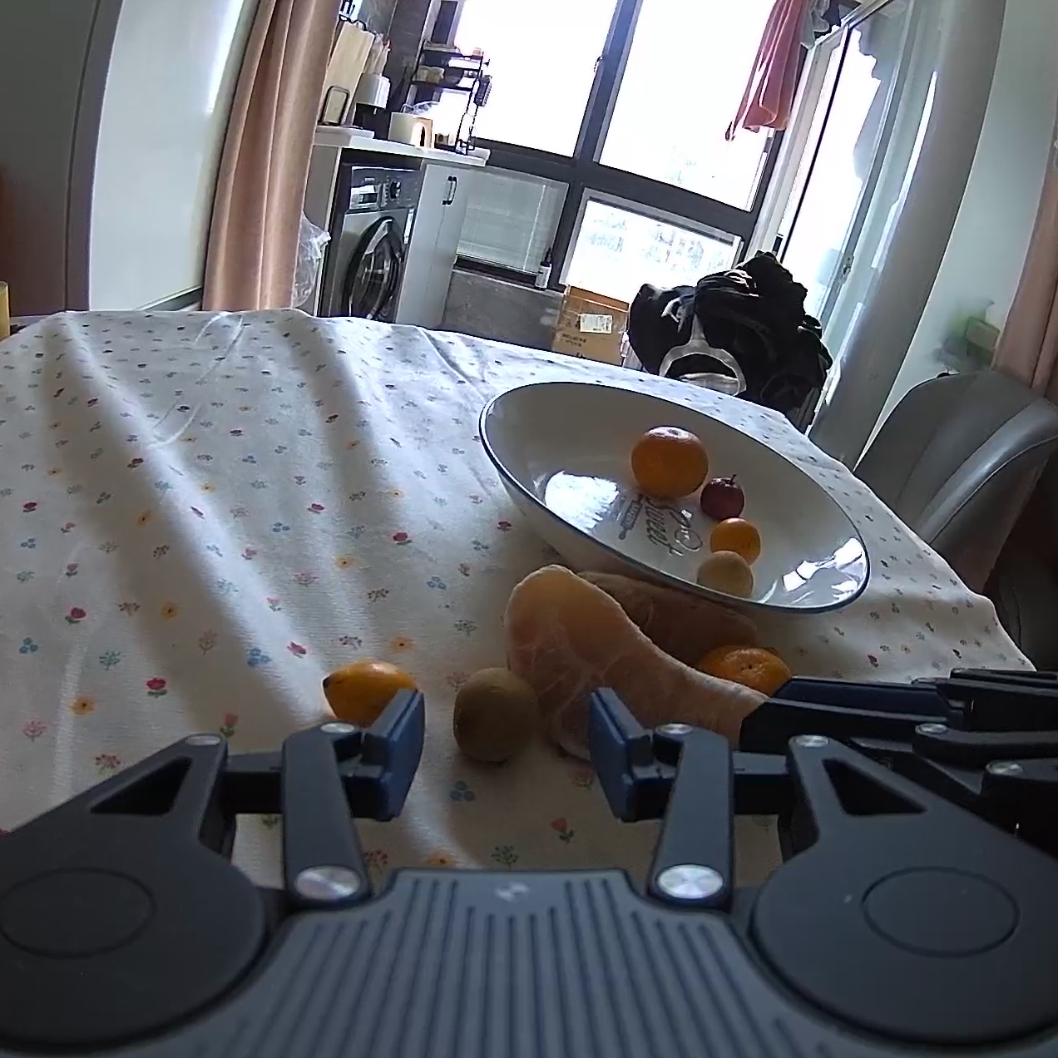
required jaw opening for the small round brown fruit seen at (495, 722): 2.5 cm
farther object (the small orange fruit seen at (734, 535) | the small round brown fruit seen at (495, 722)): the small orange fruit
the plate distance from viewpoint: 33.7 cm
the floral cloth depth (from camera): 21.3 cm
